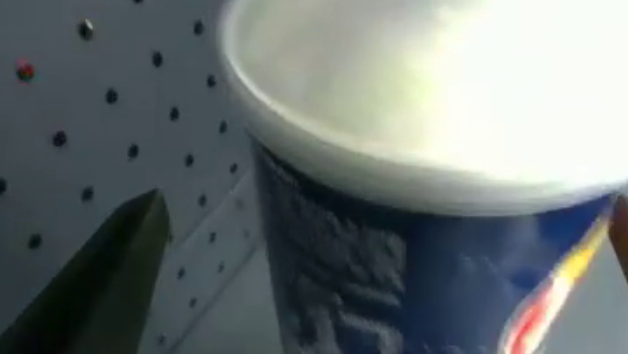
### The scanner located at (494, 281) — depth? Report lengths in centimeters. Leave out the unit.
Scanner not visible.

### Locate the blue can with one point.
(438, 351)

